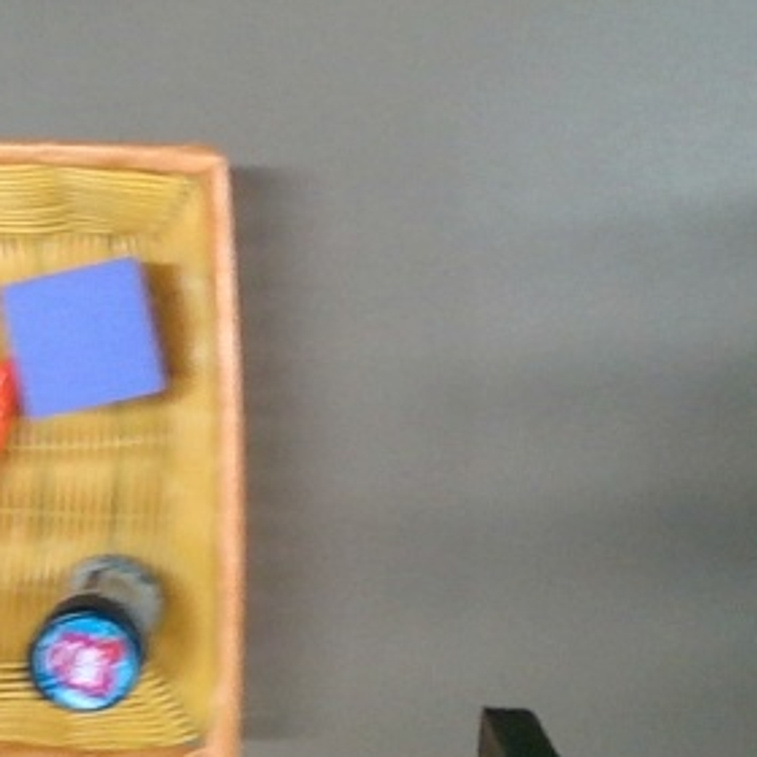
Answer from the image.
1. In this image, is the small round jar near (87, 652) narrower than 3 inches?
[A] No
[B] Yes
B
